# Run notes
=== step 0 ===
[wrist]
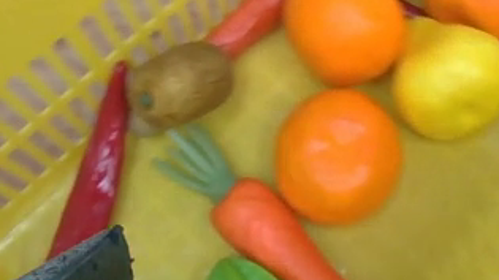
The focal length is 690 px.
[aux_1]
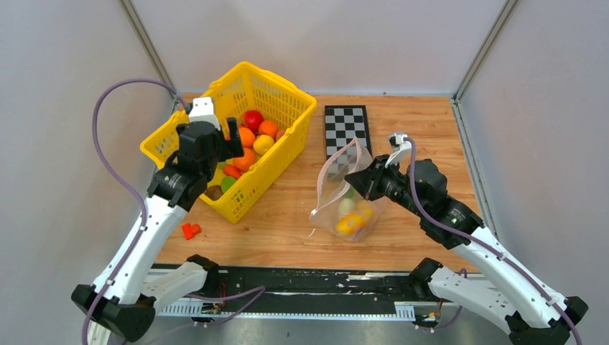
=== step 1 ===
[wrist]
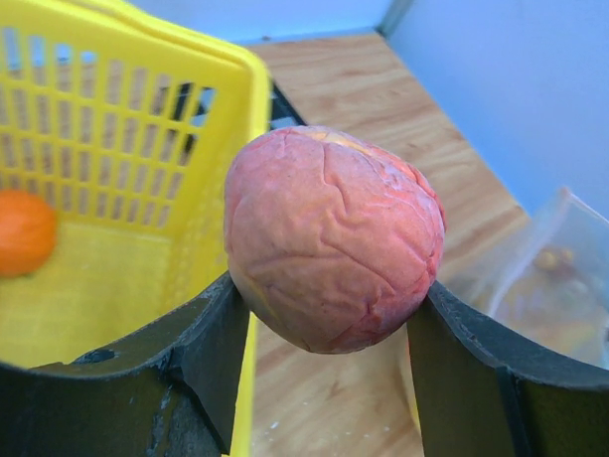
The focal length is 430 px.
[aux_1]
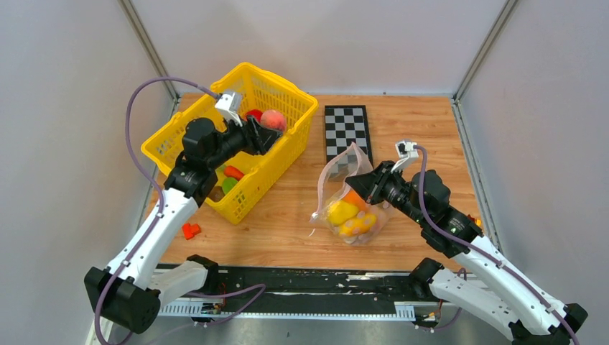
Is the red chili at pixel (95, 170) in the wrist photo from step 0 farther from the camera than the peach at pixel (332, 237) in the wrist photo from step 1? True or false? True.
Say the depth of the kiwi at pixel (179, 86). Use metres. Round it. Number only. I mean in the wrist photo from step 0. 0.38
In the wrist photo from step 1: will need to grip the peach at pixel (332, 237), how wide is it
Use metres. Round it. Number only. 0.06
